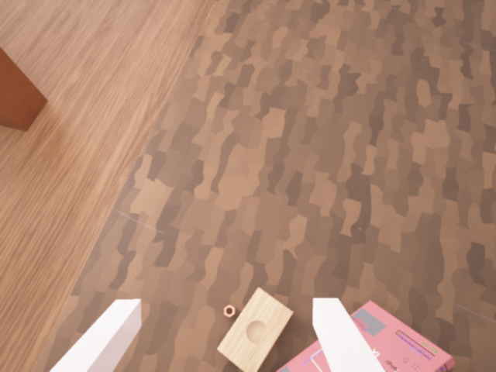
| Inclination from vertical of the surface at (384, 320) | 38° |
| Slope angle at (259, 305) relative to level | 0° |
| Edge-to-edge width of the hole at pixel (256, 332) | 0.8 inches |
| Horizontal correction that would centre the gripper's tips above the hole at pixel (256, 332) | 0.4 inches |
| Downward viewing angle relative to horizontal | 64° |
